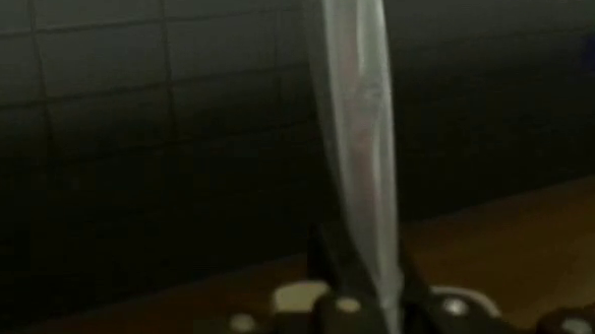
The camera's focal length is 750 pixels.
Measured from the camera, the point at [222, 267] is 24.2 inches away.
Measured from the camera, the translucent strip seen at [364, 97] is 5.8 inches away.
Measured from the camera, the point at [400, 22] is 26.8 inches away.
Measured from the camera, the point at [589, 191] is 31.3 inches away.
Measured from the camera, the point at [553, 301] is 21.8 inches away.
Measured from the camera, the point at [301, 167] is 25.4 inches away.
